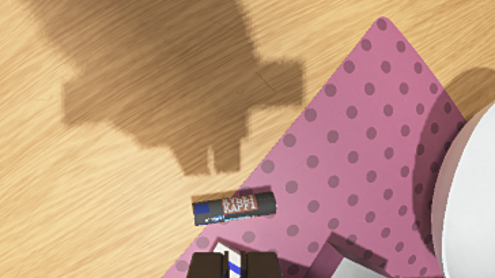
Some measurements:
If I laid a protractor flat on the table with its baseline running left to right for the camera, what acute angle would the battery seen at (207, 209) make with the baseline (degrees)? 6
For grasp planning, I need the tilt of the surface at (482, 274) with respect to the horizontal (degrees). 58
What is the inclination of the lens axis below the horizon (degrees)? 77
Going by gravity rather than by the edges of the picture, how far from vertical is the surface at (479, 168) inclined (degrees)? 90
